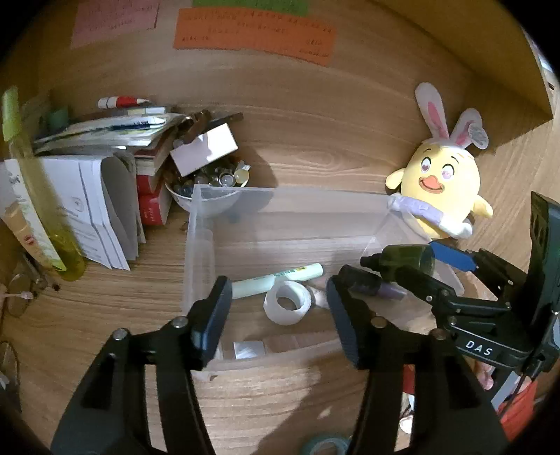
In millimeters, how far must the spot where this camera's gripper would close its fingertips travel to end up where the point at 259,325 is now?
82

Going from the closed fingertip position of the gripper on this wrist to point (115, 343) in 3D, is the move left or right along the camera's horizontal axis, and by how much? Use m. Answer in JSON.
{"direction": "left", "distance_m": 0.065}

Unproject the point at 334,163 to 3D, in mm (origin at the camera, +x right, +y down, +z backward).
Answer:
(93, -108, -351)

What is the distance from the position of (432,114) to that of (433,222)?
0.20 m

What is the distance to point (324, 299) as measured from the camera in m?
0.21

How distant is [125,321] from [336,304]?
0.629 ft

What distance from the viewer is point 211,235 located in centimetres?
23.5

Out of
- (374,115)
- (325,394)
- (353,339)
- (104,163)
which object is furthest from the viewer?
(374,115)

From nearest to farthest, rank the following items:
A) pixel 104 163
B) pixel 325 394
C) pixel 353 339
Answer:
pixel 353 339, pixel 104 163, pixel 325 394

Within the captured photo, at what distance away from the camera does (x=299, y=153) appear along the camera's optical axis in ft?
1.07

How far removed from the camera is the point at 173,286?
19.5 centimetres

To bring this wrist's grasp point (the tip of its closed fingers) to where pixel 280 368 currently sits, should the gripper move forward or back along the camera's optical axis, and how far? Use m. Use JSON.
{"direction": "forward", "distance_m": 0.027}

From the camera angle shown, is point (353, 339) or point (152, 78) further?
point (152, 78)

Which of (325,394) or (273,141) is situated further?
(273,141)

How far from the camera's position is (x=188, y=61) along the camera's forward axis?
0.20 meters

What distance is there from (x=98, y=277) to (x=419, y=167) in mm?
493

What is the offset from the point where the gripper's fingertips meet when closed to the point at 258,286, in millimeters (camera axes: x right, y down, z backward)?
(-20, 22, -67)

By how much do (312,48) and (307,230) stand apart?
251 millimetres

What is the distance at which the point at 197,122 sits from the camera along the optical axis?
19.6 cm

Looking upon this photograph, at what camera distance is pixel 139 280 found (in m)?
0.19

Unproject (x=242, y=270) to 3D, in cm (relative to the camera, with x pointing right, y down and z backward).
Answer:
(-4.1, 4.8, -22.8)

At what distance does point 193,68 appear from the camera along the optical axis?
8.01 inches

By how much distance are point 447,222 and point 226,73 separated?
1.236 ft

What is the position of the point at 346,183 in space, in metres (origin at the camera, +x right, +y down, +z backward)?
(0.125, -0.080, -0.386)

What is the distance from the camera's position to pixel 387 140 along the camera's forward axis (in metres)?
0.34

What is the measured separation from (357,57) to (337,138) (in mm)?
141

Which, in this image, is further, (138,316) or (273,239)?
(273,239)
